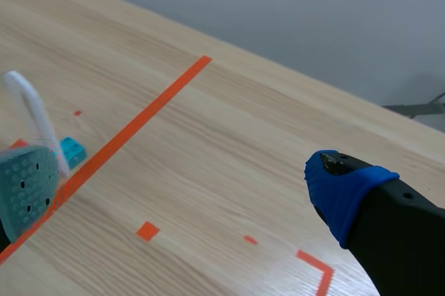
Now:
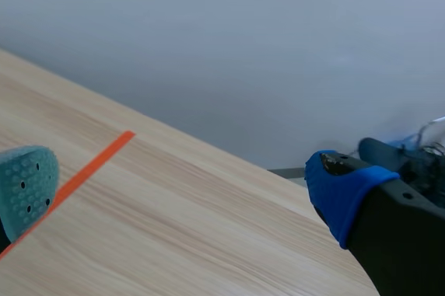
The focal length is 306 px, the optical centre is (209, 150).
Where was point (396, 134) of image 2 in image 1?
out of view
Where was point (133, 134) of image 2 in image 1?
[210, 59]
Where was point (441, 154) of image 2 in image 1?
out of view
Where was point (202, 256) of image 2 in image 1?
[282, 176]
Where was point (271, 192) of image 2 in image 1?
[357, 117]
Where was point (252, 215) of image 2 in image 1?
[335, 139]
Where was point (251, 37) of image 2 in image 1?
out of view
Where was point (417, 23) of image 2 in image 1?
out of view
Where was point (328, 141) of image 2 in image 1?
[424, 73]
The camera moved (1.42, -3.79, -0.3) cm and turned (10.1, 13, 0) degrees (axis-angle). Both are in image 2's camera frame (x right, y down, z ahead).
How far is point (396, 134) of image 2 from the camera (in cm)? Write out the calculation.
Match in image 1: out of view, so can't triangulate
Depth ~ 136.9 cm
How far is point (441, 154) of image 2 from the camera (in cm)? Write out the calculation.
Match in image 1: out of view, so can't triangulate
Depth ~ 118.0 cm
